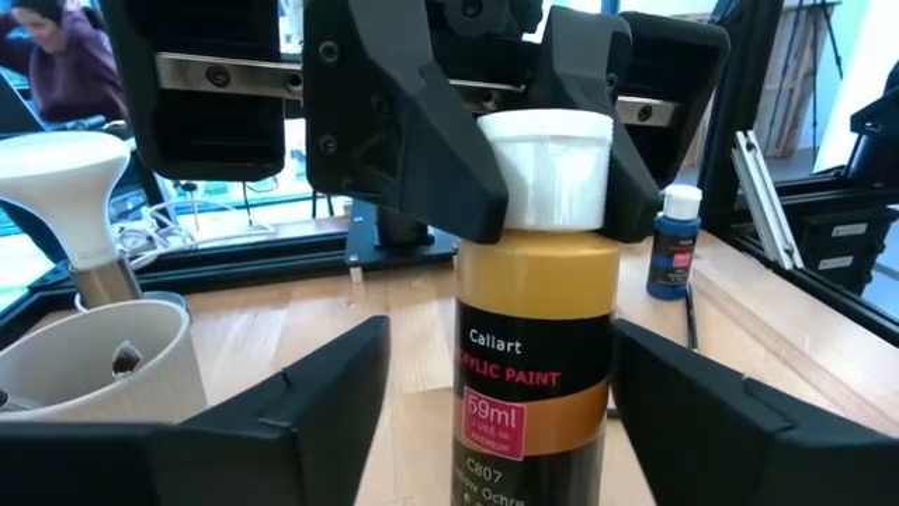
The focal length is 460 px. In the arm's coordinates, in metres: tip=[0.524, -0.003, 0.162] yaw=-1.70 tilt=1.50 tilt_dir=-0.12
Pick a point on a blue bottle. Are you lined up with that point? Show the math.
Blue bottle: at (676, 242)
Spot straight below the gripper: (495, 336)
Gap right in the image ≈ 0.171 m
Gap up in the image ≈ 0.265 m
Image right, in the arm's axes = (cos(yaw), sin(yaw)) = (cos(-1.70), sin(-1.70)) = (-0.129, -0.992)
Image up, in the arm's axes = (-sin(yaw), cos(yaw)) = (0.992, -0.129)
Move = gap right × image right + gap up × image up = 0.171 × (-0.129, -0.992) + 0.265 × (0.992, -0.129) = (0.241, -0.204) m
Goal = tip + move = (0.524, -0.003) + (0.241, -0.204) = (0.765, -0.207) m
Distance to move = √(0.241² + (-0.204)²) = 0.316 m
Lined up (within 0.02 m)? 0.316 ≥ 0.02, so no
